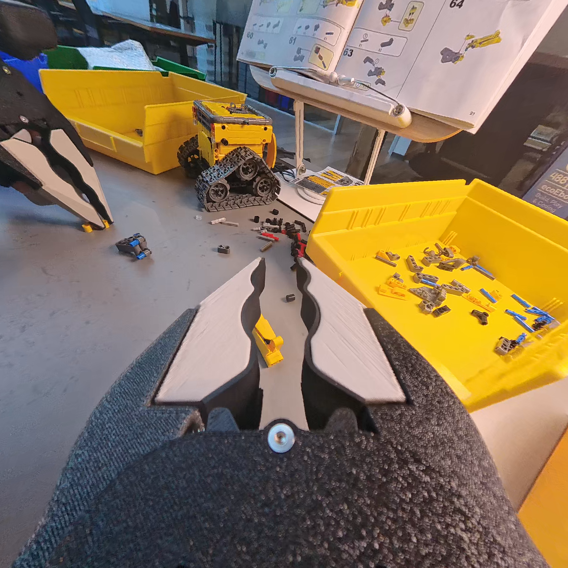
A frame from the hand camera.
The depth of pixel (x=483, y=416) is eight inches.
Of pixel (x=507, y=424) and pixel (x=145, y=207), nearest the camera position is pixel (x=507, y=424).
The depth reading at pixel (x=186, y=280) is ten inches.
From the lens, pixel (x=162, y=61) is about twenty-seven inches away.
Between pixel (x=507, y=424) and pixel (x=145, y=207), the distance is nineteen inches.
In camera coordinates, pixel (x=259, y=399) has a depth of seven inches.
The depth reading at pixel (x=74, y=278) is nine inches.
